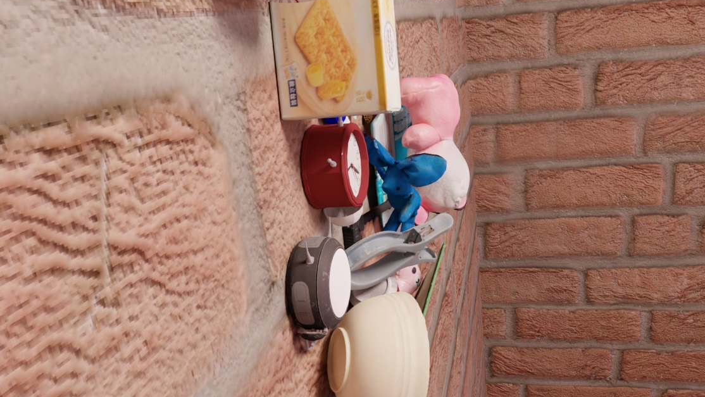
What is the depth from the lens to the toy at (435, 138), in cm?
84.8
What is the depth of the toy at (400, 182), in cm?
72.1
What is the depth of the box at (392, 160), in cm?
90.4
